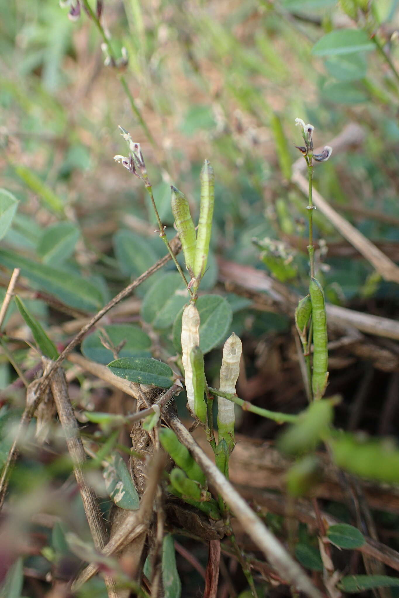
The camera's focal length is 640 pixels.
| range to the slender stalk at (311, 215) | 4.2 in. |
| estimated width of the small green leaf at (117, 338) | 0.3 in. |
| the pale beige pod at (187, 347) long side | 0.7 in. |
| farther object (the jointed seed pod at (319, 339) | the small green leaf at (117, 338)) | The small green leaf. |
| the jointed seed pod at (319, 339) maximum length | 0.8 in. |
| estimated width of the pale beige pod at (187, 347) | 0.1 in. |
| the thin branch at (106, 309) depth value | 4.7 in. |
